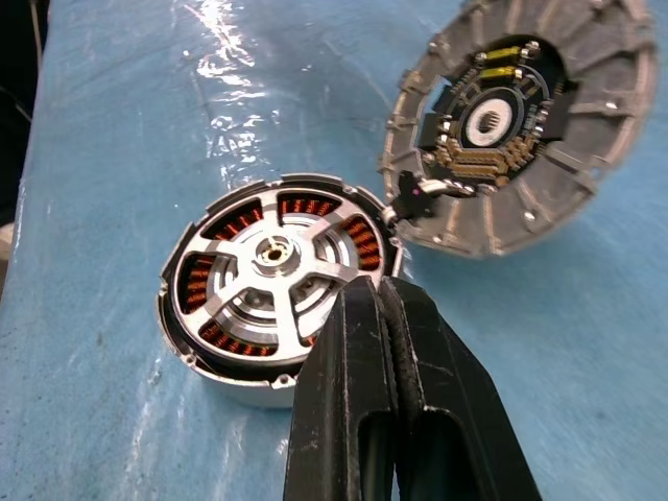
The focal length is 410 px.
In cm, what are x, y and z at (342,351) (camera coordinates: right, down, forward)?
(0.2, 1.6, 6.7)

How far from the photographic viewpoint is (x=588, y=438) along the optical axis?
0.14m

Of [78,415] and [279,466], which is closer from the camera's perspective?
[279,466]

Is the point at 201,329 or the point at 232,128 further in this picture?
the point at 232,128

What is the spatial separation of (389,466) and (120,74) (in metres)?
0.38

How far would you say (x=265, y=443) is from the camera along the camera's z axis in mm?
152

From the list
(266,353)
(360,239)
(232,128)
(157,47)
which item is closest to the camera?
(266,353)

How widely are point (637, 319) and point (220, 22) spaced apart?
1.239 ft

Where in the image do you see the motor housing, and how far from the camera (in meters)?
(235, 383), 0.131 meters

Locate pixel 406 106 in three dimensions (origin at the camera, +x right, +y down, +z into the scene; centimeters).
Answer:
(3.0, -5.7, 16.3)

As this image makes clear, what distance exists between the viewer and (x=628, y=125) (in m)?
0.10

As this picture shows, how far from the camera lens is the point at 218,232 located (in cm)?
17.2

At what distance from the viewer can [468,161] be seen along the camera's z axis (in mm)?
139

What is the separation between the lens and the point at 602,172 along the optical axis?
10.2cm

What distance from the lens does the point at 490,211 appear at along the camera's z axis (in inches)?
4.94

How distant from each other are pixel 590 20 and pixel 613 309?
0.10m

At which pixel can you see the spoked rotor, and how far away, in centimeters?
(275, 255), 15.7 centimeters

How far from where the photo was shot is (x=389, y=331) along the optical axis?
0.08m

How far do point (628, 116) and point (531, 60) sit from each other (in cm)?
3.8
